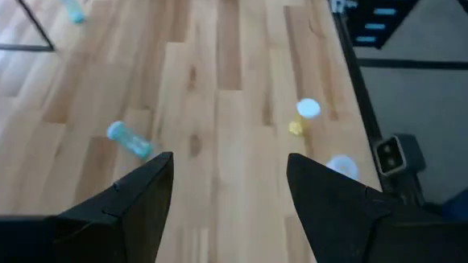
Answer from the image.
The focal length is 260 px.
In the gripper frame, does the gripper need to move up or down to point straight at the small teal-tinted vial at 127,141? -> down
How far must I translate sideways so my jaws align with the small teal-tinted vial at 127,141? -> 12.8 cm left
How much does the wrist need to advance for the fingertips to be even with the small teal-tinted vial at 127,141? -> about 23.3 cm
